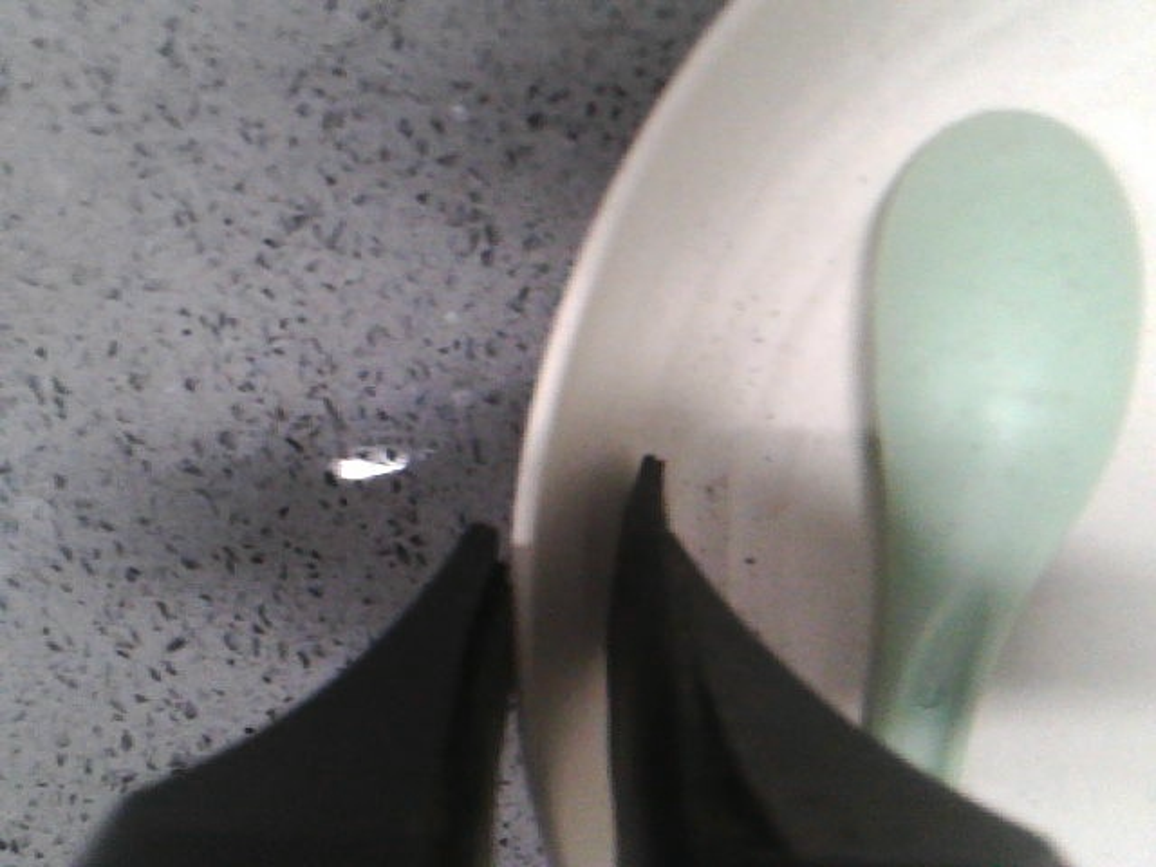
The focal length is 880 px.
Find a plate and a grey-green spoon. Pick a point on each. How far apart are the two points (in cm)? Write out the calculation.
Plate: at (705, 351), depth ~ 12.9 cm
Grey-green spoon: at (1005, 316), depth ~ 12.9 cm
Gap in the image plane ~ 4.3 cm
Depth gap = 12.9 - 12.9 = 0.0 cm
Total distance = sqrt(gap in the image plane**2 + depth gap**2) = sqrt(4.3**2 + 0.0**2) = 4.3 cm
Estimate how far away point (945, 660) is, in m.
0.14
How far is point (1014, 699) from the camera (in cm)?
13.7
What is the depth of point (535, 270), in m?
0.14
